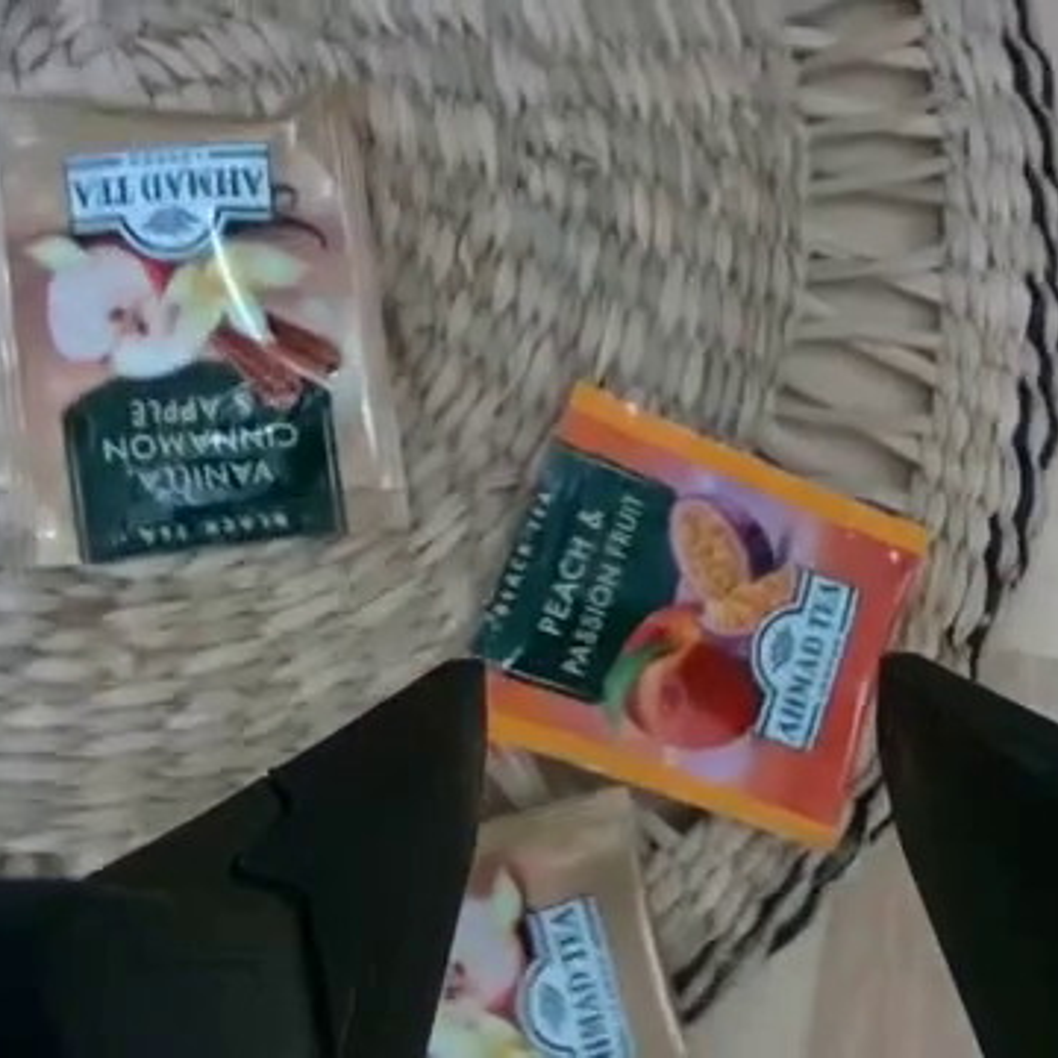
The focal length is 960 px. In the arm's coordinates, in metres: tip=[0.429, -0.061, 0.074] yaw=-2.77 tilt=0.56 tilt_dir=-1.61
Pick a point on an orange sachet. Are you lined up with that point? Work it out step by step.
Orange sachet: pixel (706, 612)
Going straight down, the gripper lands at: (572, 701)
Error right in the picture ≈ 0.025 m
Error up in the picture ≈ 0.016 m
Picture right, in the arm's axes = (cos(yaw), sin(yaw)) = (cos(-2.77), sin(-2.77)) = (-0.932, -0.363)
Picture up, in the arm's axes = (-sin(yaw), cos(yaw)) = (0.363, -0.932)
Move = error right × picture right + error up × picture up = 0.025 × (-0.932, -0.363) + 0.016 × (0.363, -0.932) = (-0.017, -0.024) m
Goal = tip + move = (0.429, -0.061) + (-0.017, -0.024) = (0.412, -0.085) m
Distance to move = √((-0.017)² + (-0.024)²) = 0.029 m
Lined up (within 0.02 m)? 0.029 ≥ 0.02, so no
